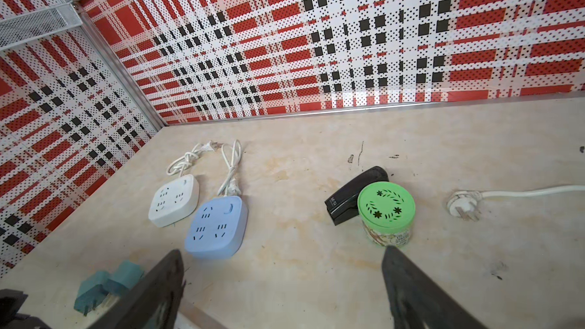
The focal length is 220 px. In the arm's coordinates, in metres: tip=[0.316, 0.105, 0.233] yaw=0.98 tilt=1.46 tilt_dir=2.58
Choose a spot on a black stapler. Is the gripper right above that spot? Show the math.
Black stapler: pixel (352, 195)
Spot straight below the gripper: below the image
Error right in the image ≈ 0.062 m
Error up in the image ≈ 0.171 m
Image right, in the arm's axes = (cos(yaw), sin(yaw)) = (cos(0.98), sin(0.98)) = (0.557, 0.830)
Image up, in the arm's axes = (-sin(yaw), cos(yaw)) = (-0.830, 0.557)
Move = error right × image right + error up × image up = 0.062 × (0.557, 0.830) + 0.171 × (-0.830, 0.557) = (-0.107, 0.147) m
New position = tip + move = (0.316, 0.105) + (-0.107, 0.147) = (0.209, 0.252) m
Length of the move = √((-0.107)² + 0.147²) = 0.182 m
Lined up (within 0.02 m)? 0.182 ≥ 0.02, so no
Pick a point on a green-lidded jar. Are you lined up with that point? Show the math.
Green-lidded jar: pixel (386, 207)
Spot straight below the gripper: below the image
Error right in the image ≈ 0.096 m
Error up in the image ≈ 0.135 m
Image right, in the arm's axes = (cos(yaw), sin(yaw)) = (cos(0.98), sin(0.98)) = (0.557, 0.830)
Image up, in the arm's axes = (-sin(yaw), cos(yaw)) = (-0.830, 0.557)
Move = error right × image right + error up × image up = 0.096 × (0.557, 0.830) + 0.135 × (-0.830, 0.557) = (-0.059, 0.155) m
New position = tip + move = (0.316, 0.105) + (-0.059, 0.155) = (0.257, 0.260) m
Length of the move = √((-0.059)² + 0.155²) = 0.166 m
Lined up (within 0.02 m)? 0.166 ≥ 0.02, so no
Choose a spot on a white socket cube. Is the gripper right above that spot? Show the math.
White socket cube: pixel (172, 200)
Spot straight below the gripper: below the image
Error right in the image ≈ -0.291 m
Error up in the image ≈ 0.271 m
Image right, in the arm's axes = (cos(yaw), sin(yaw)) = (cos(0.98), sin(0.98)) = (0.557, 0.830)
Image up, in the arm's axes = (-sin(yaw), cos(yaw)) = (-0.830, 0.557)
Move = error right × image right + error up × image up = -0.291 × (0.557, 0.830) + 0.271 × (-0.830, 0.557) = (-0.387, -0.091) m
New position = tip + move = (0.316, 0.105) + (-0.387, -0.091) = (-0.071, 0.014) m
Length of the move = √((-0.387)² + (-0.091)²) = 0.398 m
Lined up (within 0.02 m)? 0.398 ≥ 0.02, so no
